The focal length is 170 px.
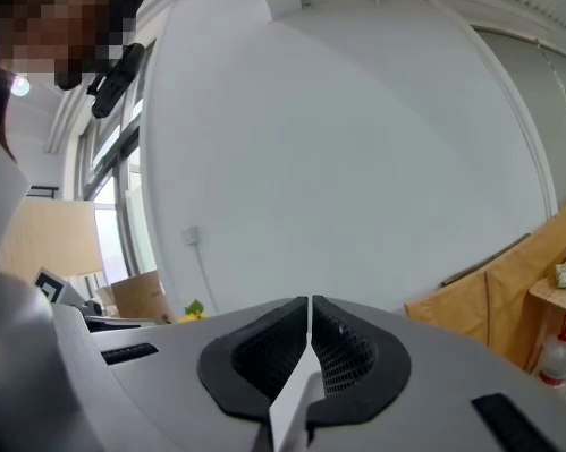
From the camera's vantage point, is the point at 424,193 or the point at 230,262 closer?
the point at 424,193

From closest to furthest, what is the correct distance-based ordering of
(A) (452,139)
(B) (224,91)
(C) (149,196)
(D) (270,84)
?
(A) (452,139), (D) (270,84), (B) (224,91), (C) (149,196)

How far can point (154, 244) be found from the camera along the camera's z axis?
0.944m

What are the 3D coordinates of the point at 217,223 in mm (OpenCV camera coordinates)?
(-313, -9, 800)

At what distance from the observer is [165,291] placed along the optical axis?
94.8 cm

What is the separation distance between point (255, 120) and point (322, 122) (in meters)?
0.309

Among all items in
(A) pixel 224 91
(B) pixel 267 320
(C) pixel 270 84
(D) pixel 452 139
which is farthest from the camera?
(A) pixel 224 91

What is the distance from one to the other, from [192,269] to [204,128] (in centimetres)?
74.3

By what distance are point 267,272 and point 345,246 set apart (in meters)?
0.348

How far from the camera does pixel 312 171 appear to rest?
2.109 feet

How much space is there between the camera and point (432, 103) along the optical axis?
0.457 metres

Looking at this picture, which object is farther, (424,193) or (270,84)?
(270,84)

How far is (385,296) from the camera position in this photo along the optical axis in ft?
1.889

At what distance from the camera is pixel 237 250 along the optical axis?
0.773 metres

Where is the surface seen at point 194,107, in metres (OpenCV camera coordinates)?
(-0.532, -0.670, 0.816)

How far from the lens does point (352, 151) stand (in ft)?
1.931

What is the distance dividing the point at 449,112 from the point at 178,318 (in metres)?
1.806

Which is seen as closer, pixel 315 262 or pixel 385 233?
pixel 385 233

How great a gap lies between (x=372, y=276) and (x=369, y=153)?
48.4cm

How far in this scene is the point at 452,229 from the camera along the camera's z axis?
1.574 feet

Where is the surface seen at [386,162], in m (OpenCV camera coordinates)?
(0.391, -0.243, 0.551)

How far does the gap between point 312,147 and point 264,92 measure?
386 millimetres

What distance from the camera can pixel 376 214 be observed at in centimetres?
57.7
